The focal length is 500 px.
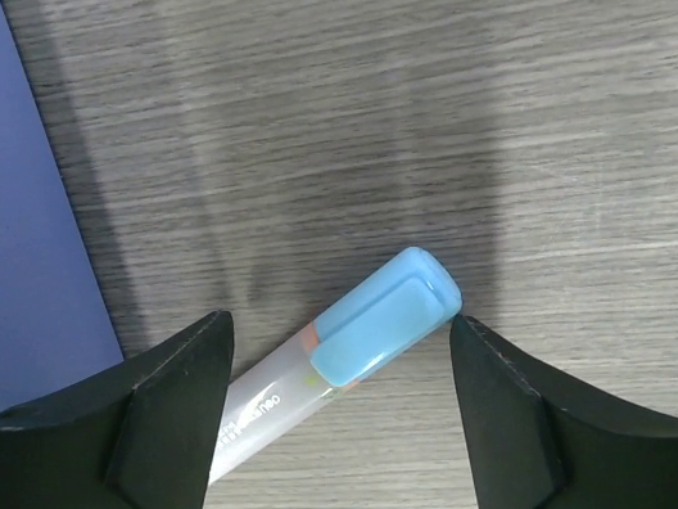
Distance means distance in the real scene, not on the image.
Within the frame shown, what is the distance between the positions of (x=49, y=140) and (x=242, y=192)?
63 millimetres

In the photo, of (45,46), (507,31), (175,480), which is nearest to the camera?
(175,480)

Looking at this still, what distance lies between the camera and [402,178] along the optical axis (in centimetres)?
14.3

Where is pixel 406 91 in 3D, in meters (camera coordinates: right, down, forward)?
(0.018, -0.044, 0.136)

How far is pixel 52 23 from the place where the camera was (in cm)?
14.7

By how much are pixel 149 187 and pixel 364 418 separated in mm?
101

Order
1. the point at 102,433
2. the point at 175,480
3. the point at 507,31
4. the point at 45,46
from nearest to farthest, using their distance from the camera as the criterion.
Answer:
the point at 102,433 < the point at 175,480 < the point at 507,31 < the point at 45,46

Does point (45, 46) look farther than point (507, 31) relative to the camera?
Yes

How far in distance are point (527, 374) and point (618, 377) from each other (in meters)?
0.07

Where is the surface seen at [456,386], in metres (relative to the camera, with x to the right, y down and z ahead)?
(0.034, 0.038, 0.143)

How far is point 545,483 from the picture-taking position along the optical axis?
7.6 centimetres

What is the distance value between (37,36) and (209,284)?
88 millimetres

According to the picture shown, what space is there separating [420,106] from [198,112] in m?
0.06

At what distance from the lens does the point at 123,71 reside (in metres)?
0.15

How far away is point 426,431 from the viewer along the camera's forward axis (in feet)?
0.54

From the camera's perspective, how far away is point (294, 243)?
154mm

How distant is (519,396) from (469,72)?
8.6 centimetres

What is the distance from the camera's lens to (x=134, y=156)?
0.15m

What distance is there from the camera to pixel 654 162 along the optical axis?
131 millimetres

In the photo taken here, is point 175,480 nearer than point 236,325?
Yes

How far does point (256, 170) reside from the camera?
0.15 metres

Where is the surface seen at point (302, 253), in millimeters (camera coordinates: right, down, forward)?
(-11, 0, 154)
